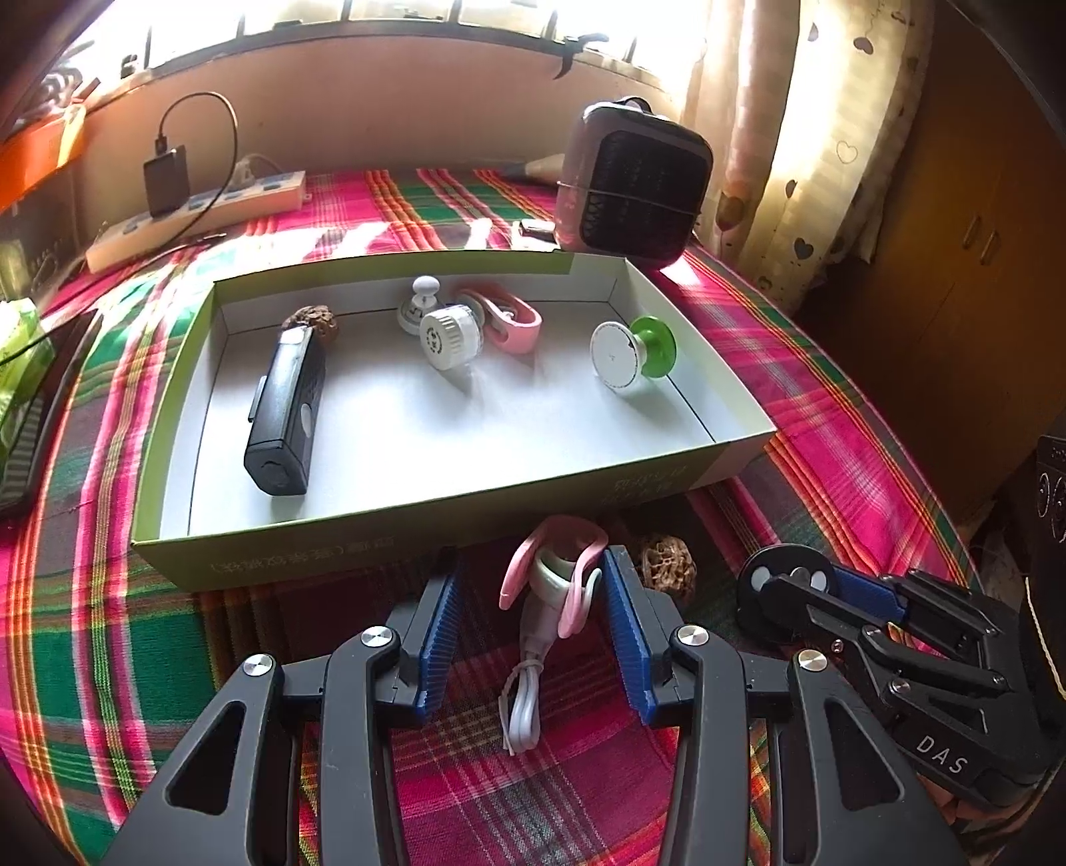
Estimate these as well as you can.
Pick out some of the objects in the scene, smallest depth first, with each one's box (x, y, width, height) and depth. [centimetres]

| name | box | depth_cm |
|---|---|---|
| white cable | [498, 548, 103, 208] | 11.0 |
| black rectangular device | [243, 325, 82, 171] | 11.9 |
| pink plastic clip | [499, 515, 109, 123] | 12.6 |
| green white cardboard box | [132, 250, 642, 341] | 15.4 |
| white plastic knob | [420, 304, 62, 67] | 16.8 |
| green white suction hook | [590, 316, 87, 74] | 19.0 |
| pink plastic clip | [460, 284, 82, 70] | 19.2 |
| black mesh case | [556, 100, 157, 168] | 24.8 |
| white cable | [227, 153, 56, 38] | 26.3 |

